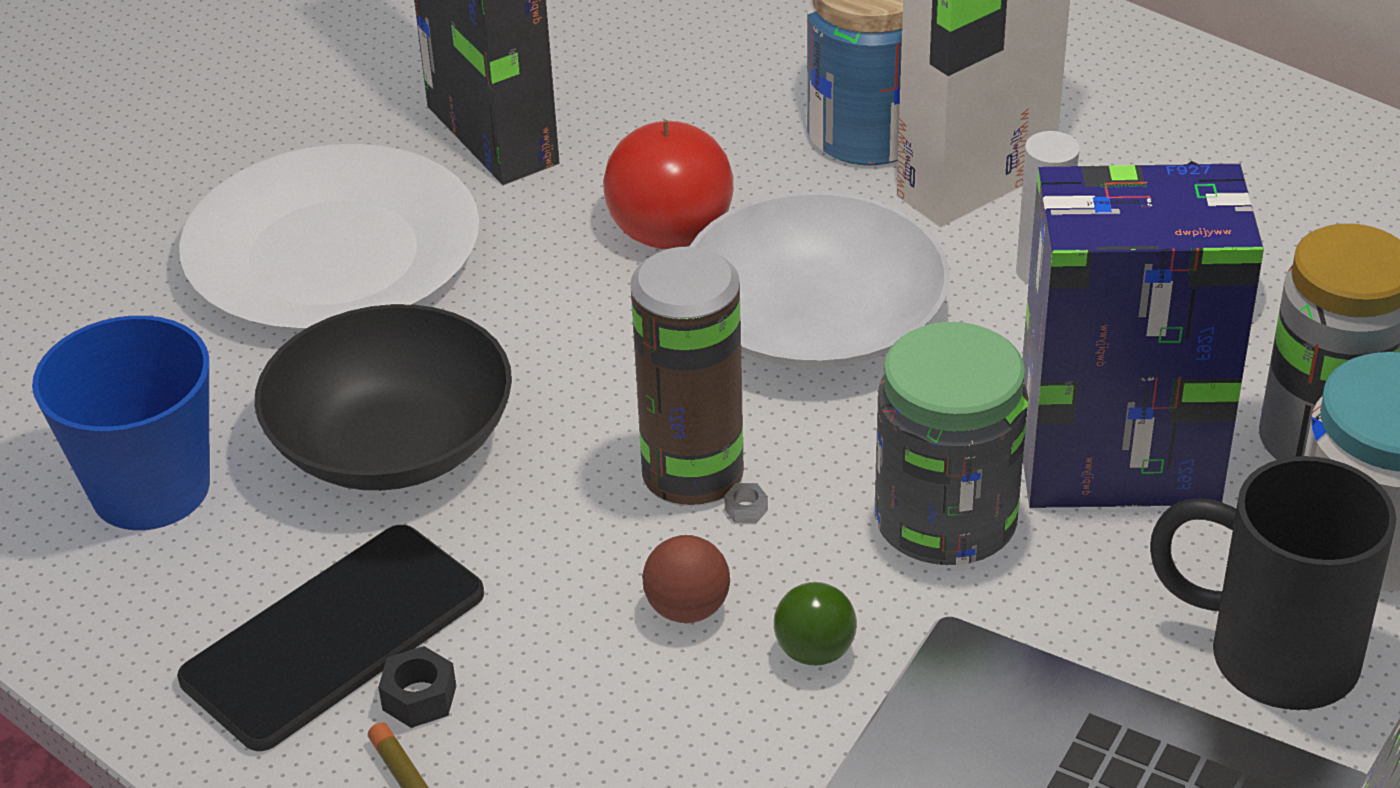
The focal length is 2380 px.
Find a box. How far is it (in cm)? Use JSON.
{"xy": [1136, 332], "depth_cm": 113.4}
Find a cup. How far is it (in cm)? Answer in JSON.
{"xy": [125, 390], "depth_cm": 124.0}
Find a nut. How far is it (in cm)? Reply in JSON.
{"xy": [412, 673], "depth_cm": 113.2}
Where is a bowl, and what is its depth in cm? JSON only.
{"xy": [384, 395], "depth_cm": 128.6}
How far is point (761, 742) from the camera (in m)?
1.10
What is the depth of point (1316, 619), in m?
1.07
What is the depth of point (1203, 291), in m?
1.12
